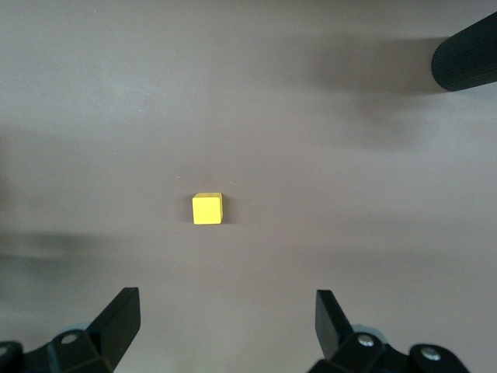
Is the block inside 300 mm of the manipulator's finger tips? Reply YES or NO.
Answer:
NO.
